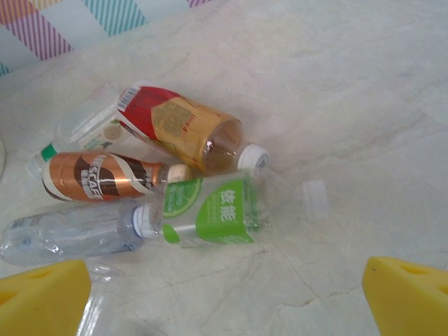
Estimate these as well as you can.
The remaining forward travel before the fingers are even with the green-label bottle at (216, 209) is 12 centimeters.
